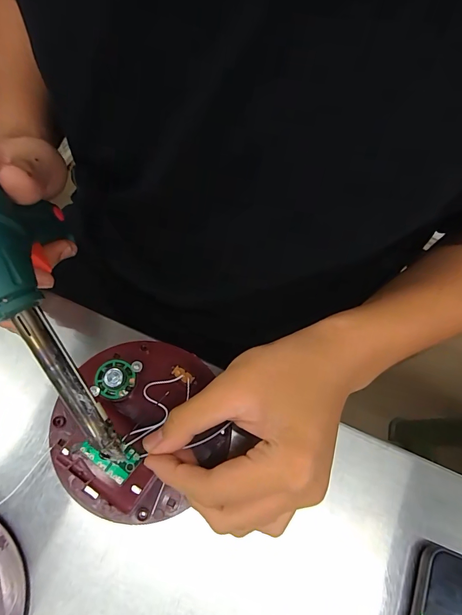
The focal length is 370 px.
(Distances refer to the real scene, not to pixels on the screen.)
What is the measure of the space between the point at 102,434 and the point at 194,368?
9.3 cm

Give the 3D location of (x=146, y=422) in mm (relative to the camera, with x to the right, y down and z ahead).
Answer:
(-60, 83, 246)

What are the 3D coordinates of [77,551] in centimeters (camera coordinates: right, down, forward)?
(-9.8, 15.7, 21.2)

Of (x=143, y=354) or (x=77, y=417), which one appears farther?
(x=143, y=354)

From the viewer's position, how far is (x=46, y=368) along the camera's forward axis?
179mm

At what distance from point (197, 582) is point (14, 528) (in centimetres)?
12.0

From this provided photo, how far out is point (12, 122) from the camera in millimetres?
288

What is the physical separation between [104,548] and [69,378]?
0.124 m

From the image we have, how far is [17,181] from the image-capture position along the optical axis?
185 mm

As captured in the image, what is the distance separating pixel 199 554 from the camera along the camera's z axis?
219 millimetres

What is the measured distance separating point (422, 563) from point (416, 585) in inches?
0.54

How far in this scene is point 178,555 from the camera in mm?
218

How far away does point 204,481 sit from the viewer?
184mm

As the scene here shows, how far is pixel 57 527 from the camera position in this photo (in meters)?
0.215

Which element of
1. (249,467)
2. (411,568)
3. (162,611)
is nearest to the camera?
(249,467)

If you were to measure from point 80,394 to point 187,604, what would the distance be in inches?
5.88

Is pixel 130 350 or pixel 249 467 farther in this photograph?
pixel 130 350

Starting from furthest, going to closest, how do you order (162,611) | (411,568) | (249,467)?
1. (411,568)
2. (162,611)
3. (249,467)

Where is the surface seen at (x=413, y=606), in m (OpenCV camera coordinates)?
(0.115, 0.191, 0.220)

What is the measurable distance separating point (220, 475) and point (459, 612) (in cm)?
18.1

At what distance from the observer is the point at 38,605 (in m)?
0.192

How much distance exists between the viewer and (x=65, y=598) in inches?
7.79
